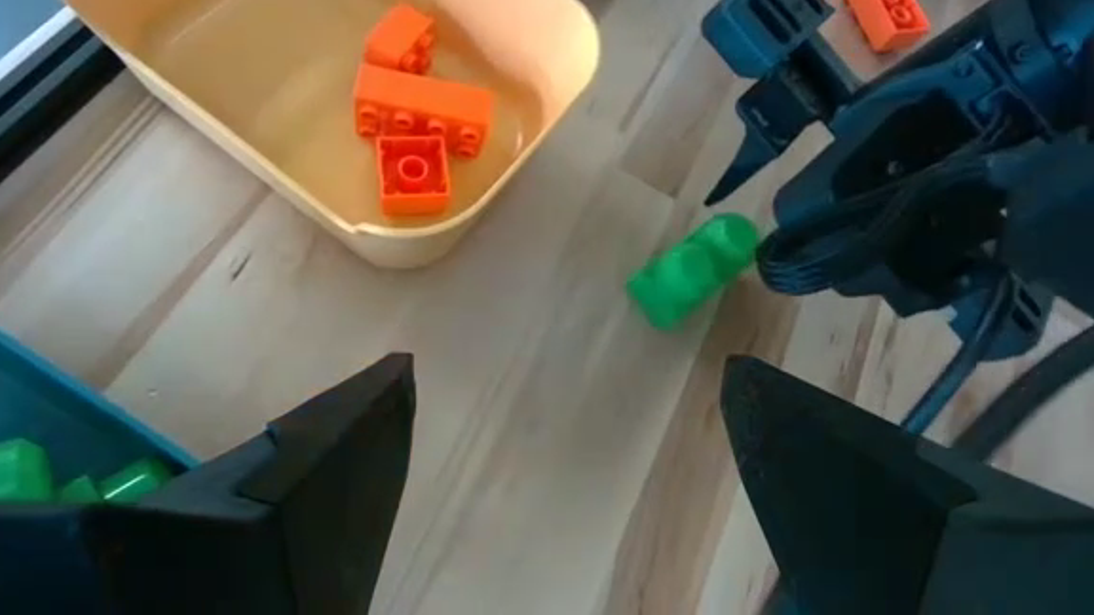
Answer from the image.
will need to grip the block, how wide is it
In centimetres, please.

3.3 cm

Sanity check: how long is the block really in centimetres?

7.2 cm

